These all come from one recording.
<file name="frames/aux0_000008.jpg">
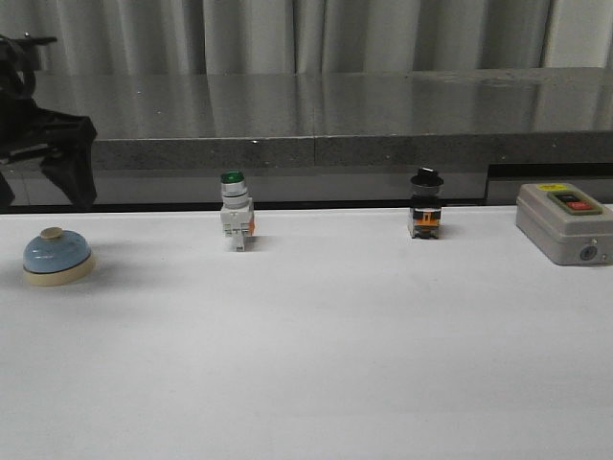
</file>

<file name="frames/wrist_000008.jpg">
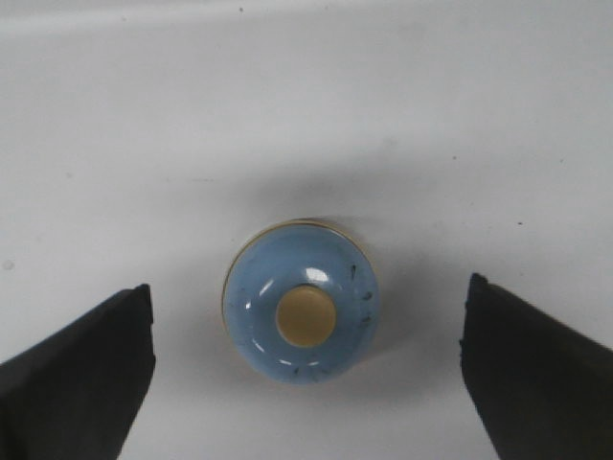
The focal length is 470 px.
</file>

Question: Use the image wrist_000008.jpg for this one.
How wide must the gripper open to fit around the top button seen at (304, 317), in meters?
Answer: 0.020 m

